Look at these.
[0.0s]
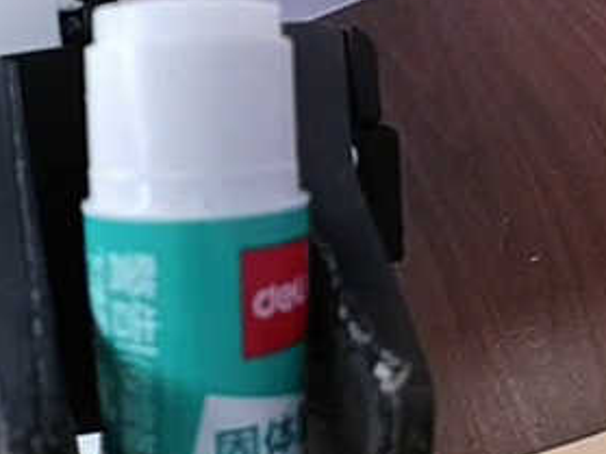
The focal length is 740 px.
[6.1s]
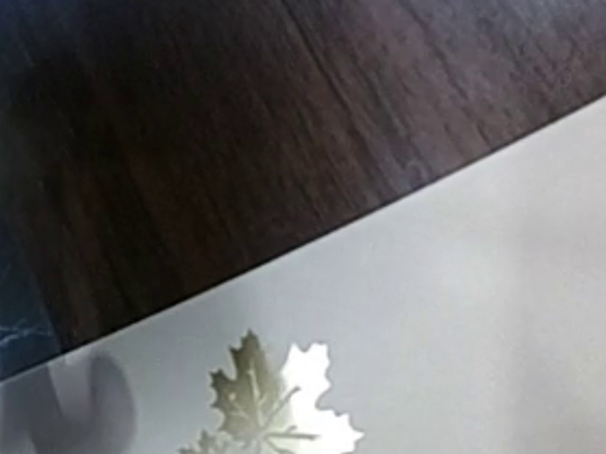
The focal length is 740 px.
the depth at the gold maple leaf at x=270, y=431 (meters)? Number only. 0.099
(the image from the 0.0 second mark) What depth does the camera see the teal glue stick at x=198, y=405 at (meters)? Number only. 0.054
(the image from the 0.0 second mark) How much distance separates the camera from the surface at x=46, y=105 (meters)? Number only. 0.107
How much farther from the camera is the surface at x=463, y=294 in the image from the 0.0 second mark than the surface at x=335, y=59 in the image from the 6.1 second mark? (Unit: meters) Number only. 0.359
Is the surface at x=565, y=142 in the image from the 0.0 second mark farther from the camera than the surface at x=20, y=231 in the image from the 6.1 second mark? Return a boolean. True
